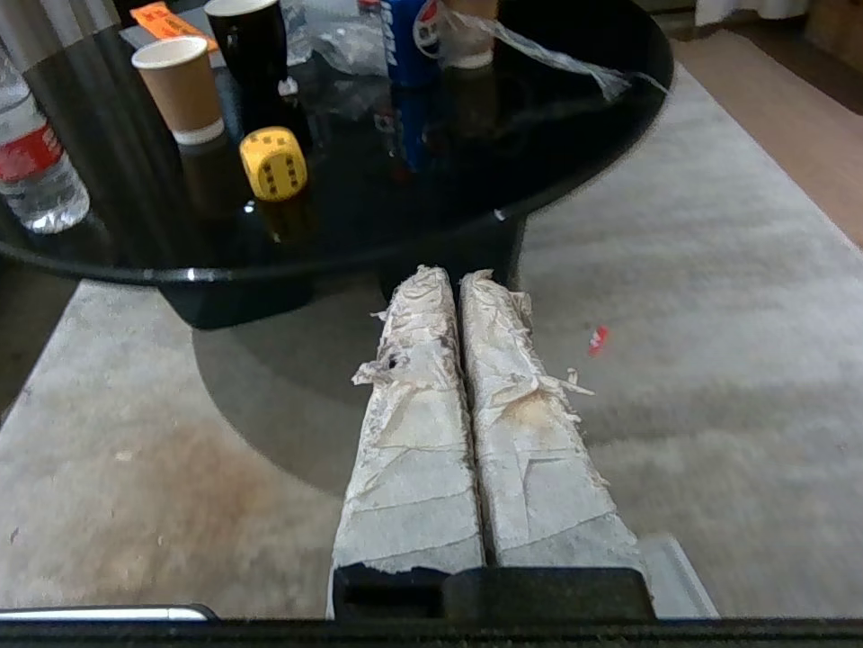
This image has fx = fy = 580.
The camera's distance to the brown paper cup at (172,61) comes out to 59.5cm.
The rug at (779,415) sits 81.4cm from the camera.
The true length of the brown paper cup at (172,61), not its pixel size, is 11.6cm.
The span of the brown paper cup at (172,61) from edge to edge is 6.5cm.
The rug at (779,415) and the brown paper cup at (172,61) sit about 89.5cm from each other.
